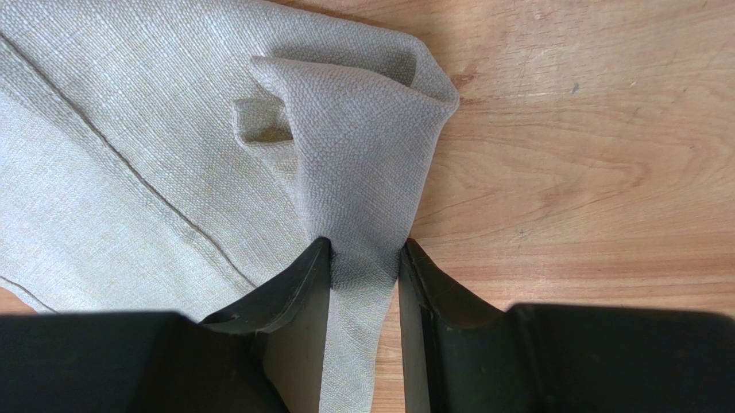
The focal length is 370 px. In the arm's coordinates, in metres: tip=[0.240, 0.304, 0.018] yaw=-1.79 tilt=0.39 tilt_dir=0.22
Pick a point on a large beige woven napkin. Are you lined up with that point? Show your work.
Large beige woven napkin: at (220, 125)
Spot straight below the gripper: (361, 247)
Error right in the picture ≈ -0.052 m
Error up in the picture ≈ 0.048 m
Picture right, in the arm's axes = (cos(yaw), sin(yaw)) = (cos(-1.79), sin(-1.79)) = (-0.217, -0.976)
Picture up, in the arm's axes = (-sin(yaw), cos(yaw)) = (0.976, -0.217)
Move = error right · picture right + error up · picture up = -0.052 · (-0.217, -0.976) + 0.048 · (0.976, -0.217) = (0.058, 0.040) m
New position = tip + move = (0.240, 0.304) + (0.058, 0.040) = (0.298, 0.344) m
Distance to move = √(0.058² + 0.040²) = 0.070 m
Lined up (within 0.02 m)? 0.070 ≥ 0.02, so no
